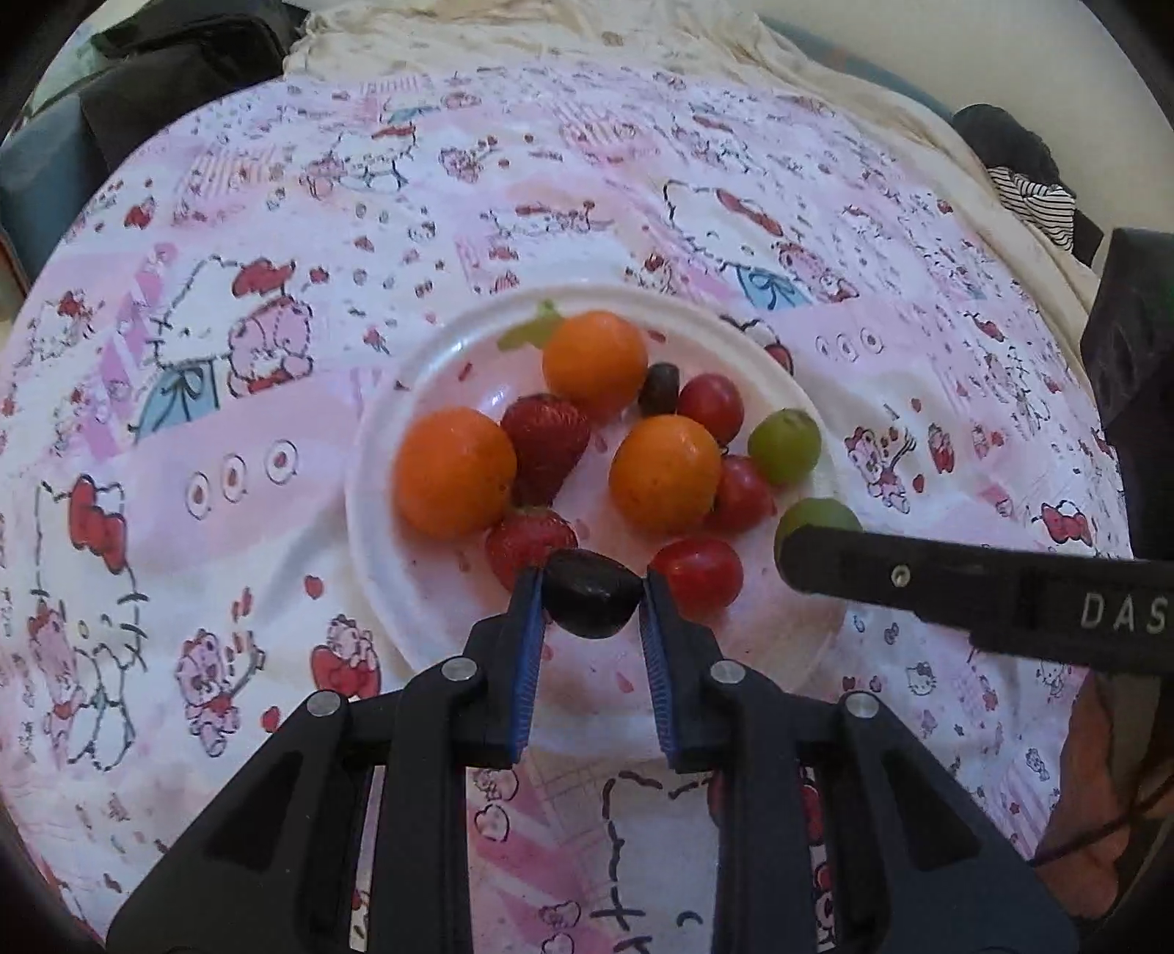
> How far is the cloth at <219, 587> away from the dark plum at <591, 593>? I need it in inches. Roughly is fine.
Somewhere around 6 inches.
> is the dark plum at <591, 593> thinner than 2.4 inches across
yes
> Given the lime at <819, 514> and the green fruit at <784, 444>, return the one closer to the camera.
The lime.
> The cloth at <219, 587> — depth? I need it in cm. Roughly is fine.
12 centimeters.
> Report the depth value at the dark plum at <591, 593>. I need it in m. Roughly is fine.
The camera is 0.11 meters from the dark plum at <591, 593>.
